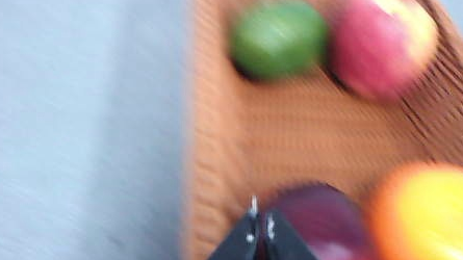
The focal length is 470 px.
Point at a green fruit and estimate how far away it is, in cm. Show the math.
Location: (279, 36)
Opposite edges: (230, 44), (327, 34)
Size in pixels = √((327 − 230)² + (44 − 34)²) = 98 px
Physical size ≈ 7.1 cm
Distance from the camera = focal length × physical size / size in pixels = 470 × 7.1 / 98 = 34.1 cm
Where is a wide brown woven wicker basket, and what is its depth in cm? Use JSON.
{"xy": [260, 135], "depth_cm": 32.5}
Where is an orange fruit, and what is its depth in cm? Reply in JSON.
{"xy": [457, 250], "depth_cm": 21.9}
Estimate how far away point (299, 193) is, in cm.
22.7
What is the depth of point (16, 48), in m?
0.36
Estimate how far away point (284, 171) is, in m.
0.31
